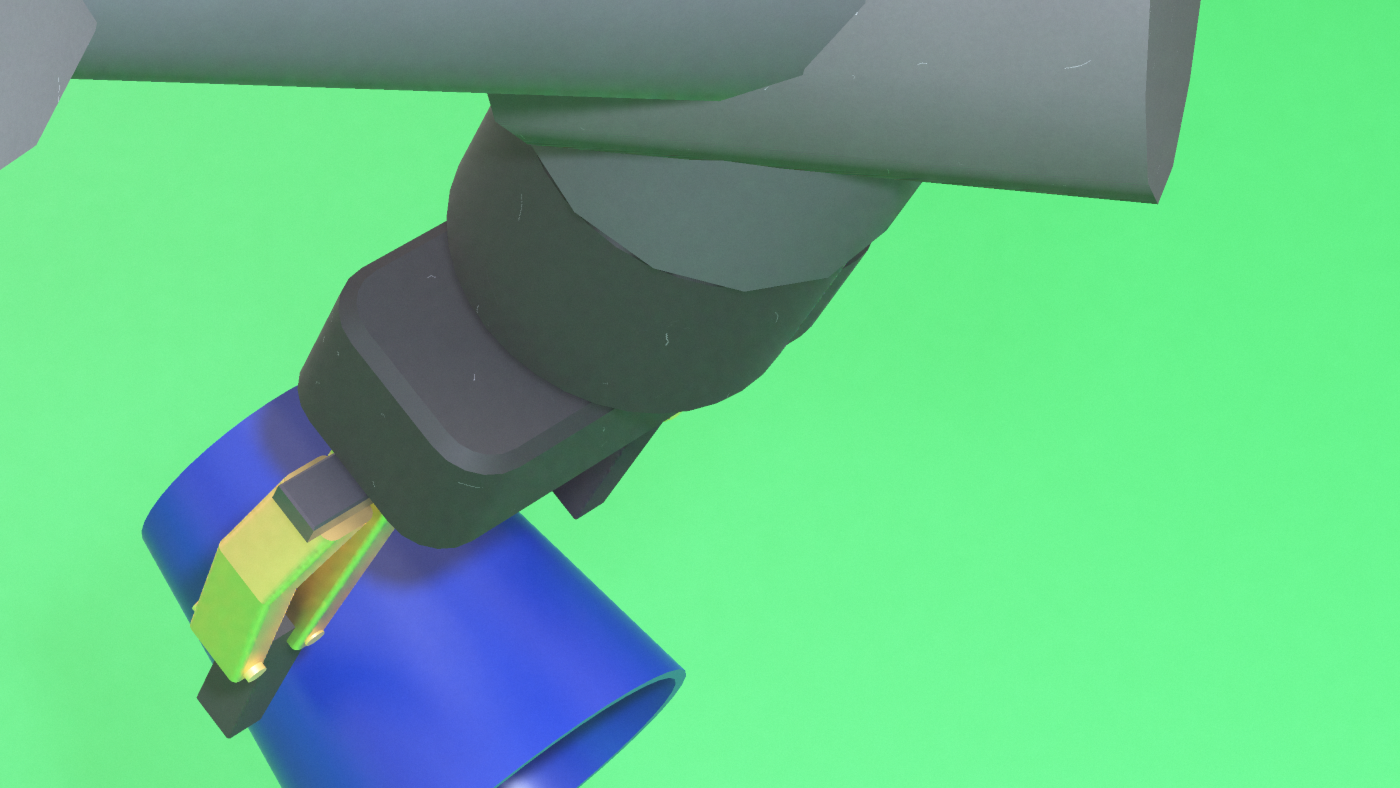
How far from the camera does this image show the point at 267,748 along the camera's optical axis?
792 millimetres

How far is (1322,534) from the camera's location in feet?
5.636

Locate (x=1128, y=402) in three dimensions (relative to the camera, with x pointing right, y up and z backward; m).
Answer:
(0.223, -0.004, -1.883)

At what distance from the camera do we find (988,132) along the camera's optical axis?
1.796 feet

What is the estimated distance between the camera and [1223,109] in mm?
2430

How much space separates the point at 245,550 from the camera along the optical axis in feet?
2.234

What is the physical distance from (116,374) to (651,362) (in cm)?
127.1

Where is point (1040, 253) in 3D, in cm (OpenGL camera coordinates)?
(20.0, 8.2, -211.8)

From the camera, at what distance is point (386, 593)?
0.772m

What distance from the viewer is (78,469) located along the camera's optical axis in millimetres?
1749

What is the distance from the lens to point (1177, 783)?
4.792 feet

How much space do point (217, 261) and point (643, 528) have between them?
0.458 metres

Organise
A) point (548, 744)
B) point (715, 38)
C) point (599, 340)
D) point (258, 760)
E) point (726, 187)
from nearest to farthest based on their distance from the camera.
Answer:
point (715, 38)
point (726, 187)
point (599, 340)
point (548, 744)
point (258, 760)

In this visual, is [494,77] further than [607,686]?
No

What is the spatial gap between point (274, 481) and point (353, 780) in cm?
6.7

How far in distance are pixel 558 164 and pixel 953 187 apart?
1642mm

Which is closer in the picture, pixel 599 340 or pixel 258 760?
pixel 599 340

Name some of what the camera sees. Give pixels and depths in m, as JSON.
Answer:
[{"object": "cup", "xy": [425, 643], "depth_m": 0.768}]
